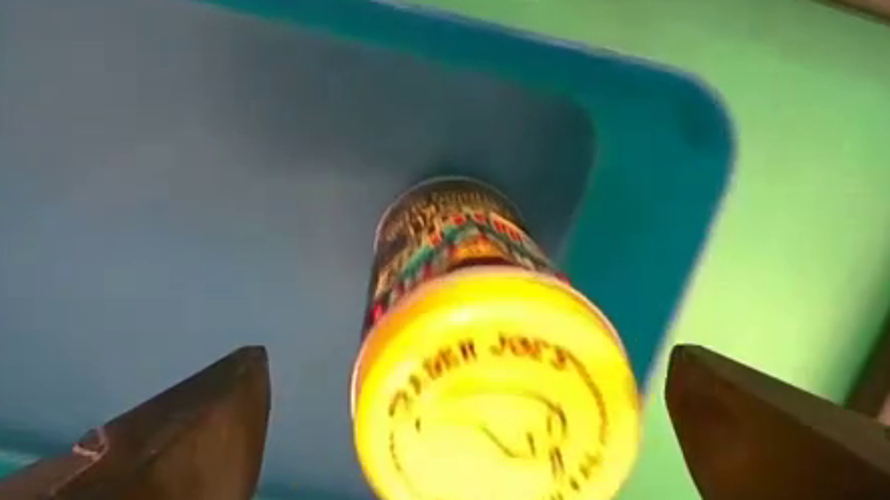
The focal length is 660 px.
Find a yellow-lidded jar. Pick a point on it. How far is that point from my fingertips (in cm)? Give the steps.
Where the fingertips would meet: pixel (485, 381), depth ≈ 10.9 cm
Yellow-lidded jar: pixel (495, 394), depth ≈ 10.8 cm
Ahead = object depth - fingertip depth = 10.8 - 10.9 = -0.1 cm
Right of the fingertips ≈ 0.2 cm
Down from the fingertips ≈ 0.2 cm
Straight-line distance = sqrt(ahead^2 + right^2 + down^2) = sqrt((-0.1)^2 + 0.2^2 + 0.2^2) = 0.3 cm
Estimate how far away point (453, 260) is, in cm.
12.3
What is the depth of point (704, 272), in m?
0.221
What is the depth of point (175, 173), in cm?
20.9
